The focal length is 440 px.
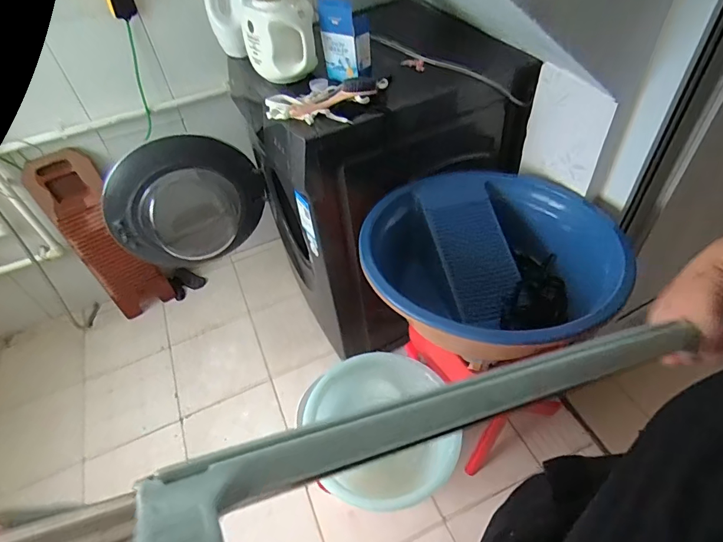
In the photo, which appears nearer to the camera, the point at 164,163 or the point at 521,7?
the point at 521,7

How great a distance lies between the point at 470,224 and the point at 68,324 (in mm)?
1655

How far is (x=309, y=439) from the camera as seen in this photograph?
0.259 meters

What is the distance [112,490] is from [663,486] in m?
1.577

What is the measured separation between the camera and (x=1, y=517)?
1.260m

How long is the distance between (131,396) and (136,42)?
1.166m

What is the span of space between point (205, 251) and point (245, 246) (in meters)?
0.374

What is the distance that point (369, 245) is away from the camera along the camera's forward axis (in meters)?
0.897

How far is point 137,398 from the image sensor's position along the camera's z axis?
1.578 meters

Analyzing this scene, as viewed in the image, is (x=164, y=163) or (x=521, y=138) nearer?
(x=521, y=138)

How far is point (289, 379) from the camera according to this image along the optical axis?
1.481m

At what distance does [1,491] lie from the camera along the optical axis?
134.0 centimetres

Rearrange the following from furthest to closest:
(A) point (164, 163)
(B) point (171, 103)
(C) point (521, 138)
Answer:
1. (B) point (171, 103)
2. (A) point (164, 163)
3. (C) point (521, 138)

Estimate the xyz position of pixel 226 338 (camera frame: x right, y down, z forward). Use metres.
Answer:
(-0.499, 0.249, 1.632)

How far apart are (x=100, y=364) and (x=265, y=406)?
2.239ft

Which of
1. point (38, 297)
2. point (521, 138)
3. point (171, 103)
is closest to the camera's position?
point (521, 138)

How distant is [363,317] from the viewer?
1235 millimetres

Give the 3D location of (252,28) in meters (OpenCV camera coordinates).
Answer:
(-0.240, -0.531, 0.969)

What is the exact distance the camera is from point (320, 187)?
938mm

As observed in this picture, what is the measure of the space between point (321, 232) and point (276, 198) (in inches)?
18.28

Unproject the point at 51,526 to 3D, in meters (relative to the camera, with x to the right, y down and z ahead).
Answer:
(-0.149, 0.122, 0.212)

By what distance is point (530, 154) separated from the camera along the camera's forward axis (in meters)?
0.989

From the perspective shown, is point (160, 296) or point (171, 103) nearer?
point (171, 103)
